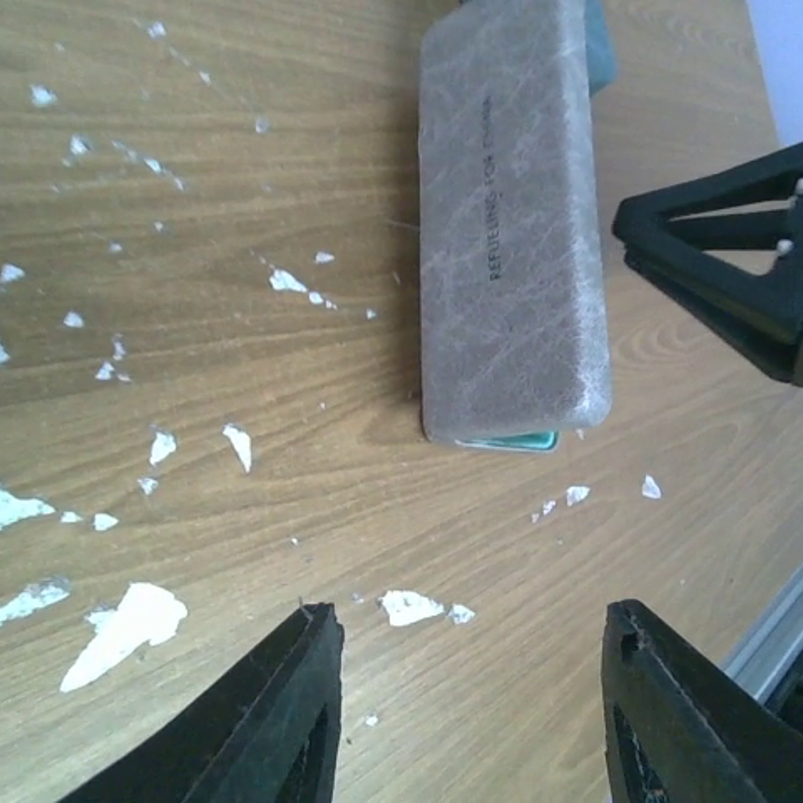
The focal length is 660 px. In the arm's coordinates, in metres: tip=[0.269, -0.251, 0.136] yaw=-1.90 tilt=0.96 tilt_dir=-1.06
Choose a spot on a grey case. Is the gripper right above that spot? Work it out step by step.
Grey case: at (516, 363)
Where the gripper would land: (164, 600)
Offset right in the image: about 0.079 m
Offset up in the image: about 0.070 m
Image right, in the arm's axes = (cos(yaw), sin(yaw)) = (cos(-1.90), sin(-1.90)) = (-0.323, -0.946)
Image up, in the arm's axes = (-sin(yaw), cos(yaw)) = (0.946, -0.323)
Move = offset right * image right + offset up * image up = 0.079 * (-0.323, -0.946) + 0.070 * (0.946, -0.323) = (0.041, -0.097) m
Goal = tip + move = (0.269, -0.251) + (0.041, -0.097) = (0.310, -0.348) m
Distance to move = sqrt(0.041^2 + (-0.097)^2) = 0.105 m
Lined up (within 0.02 m)? 0.105 >= 0.02, so no
